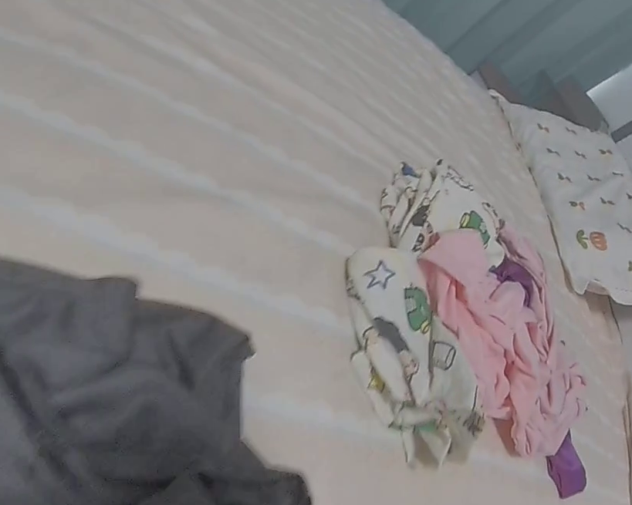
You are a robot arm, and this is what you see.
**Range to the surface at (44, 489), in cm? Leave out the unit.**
12.4

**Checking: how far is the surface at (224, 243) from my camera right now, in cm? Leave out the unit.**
28.5

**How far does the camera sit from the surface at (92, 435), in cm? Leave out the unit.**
15.0

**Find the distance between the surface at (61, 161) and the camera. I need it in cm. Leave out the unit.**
23.5

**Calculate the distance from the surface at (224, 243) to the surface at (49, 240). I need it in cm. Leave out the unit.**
11.9

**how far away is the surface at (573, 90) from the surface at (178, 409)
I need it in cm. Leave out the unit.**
181.8

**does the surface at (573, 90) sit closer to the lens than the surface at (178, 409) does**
no

